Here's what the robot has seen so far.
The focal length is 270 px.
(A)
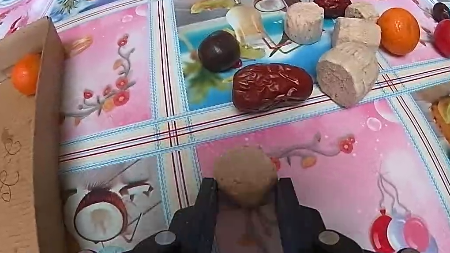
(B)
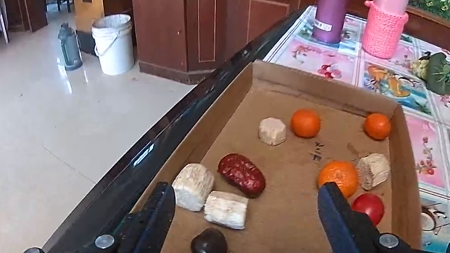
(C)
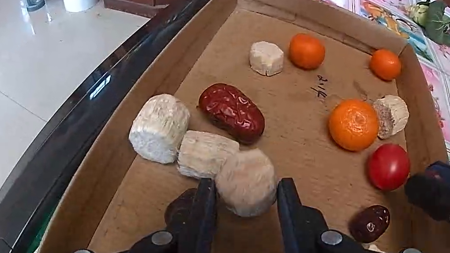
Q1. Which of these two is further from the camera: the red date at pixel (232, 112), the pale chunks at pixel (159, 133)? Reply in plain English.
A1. Between the pale chunks at pixel (159, 133) and the red date at pixel (232, 112), the one that lies farther from the camera is the red date.

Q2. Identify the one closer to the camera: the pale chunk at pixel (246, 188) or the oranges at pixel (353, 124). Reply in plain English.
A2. Comparing the pale chunk at pixel (246, 188) and the oranges at pixel (353, 124), the smaller distance from the camera belongs to the pale chunk.

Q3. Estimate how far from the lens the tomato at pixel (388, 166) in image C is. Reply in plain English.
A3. The tomato at pixel (388, 166) in image C is at a depth of 15.4 centimeters.

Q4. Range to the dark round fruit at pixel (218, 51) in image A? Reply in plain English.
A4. The dark round fruit at pixel (218, 51) in image A appears at a camera distance of 16.1 centimeters.

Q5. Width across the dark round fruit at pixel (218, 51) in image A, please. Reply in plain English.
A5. A gripper closing on the dark round fruit at pixel (218, 51) in image A needs an opening of about 2.7 centimeters.

